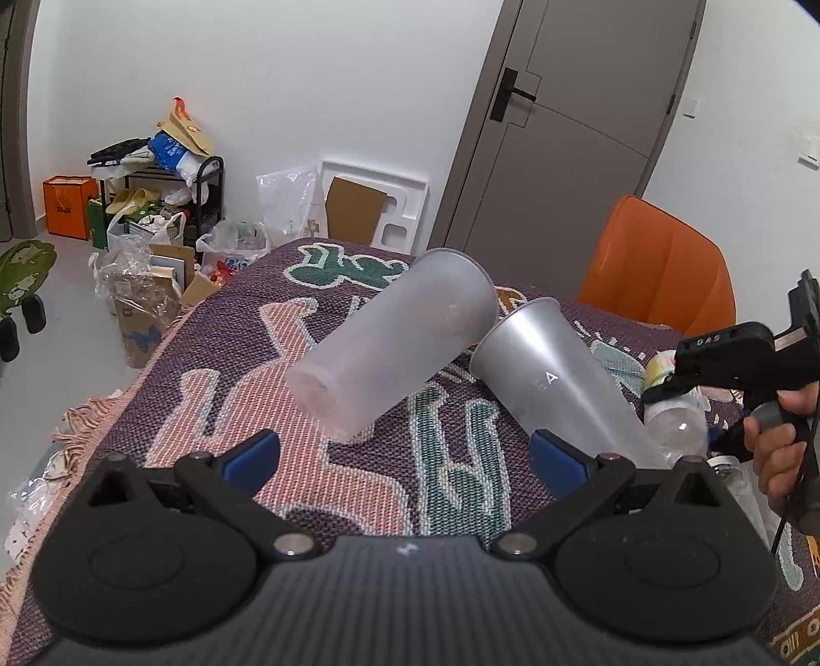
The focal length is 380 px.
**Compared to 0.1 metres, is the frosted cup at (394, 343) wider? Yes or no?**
no

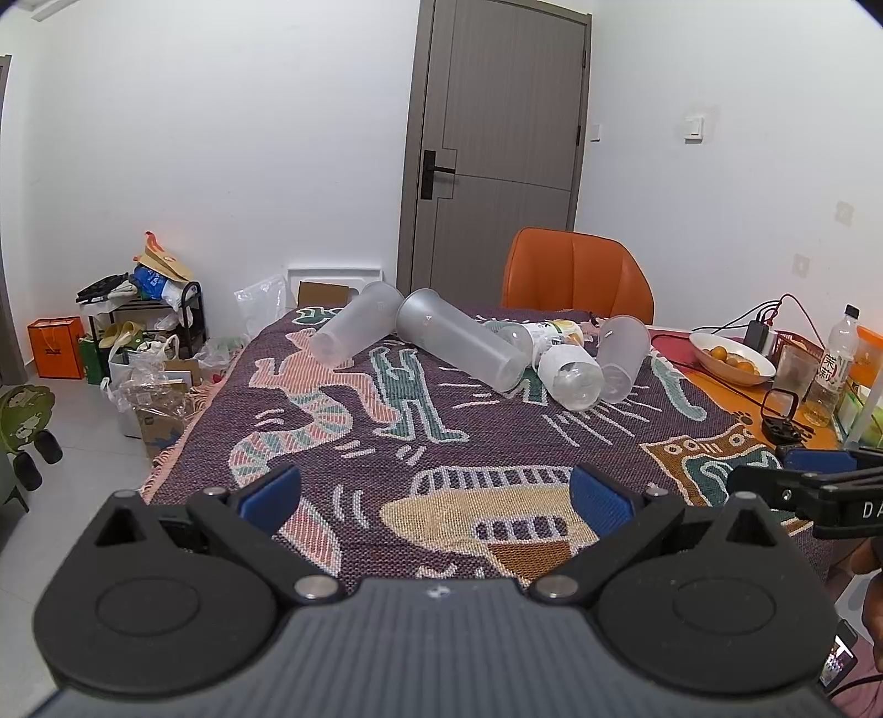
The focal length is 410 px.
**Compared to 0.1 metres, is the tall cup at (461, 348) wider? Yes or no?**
no

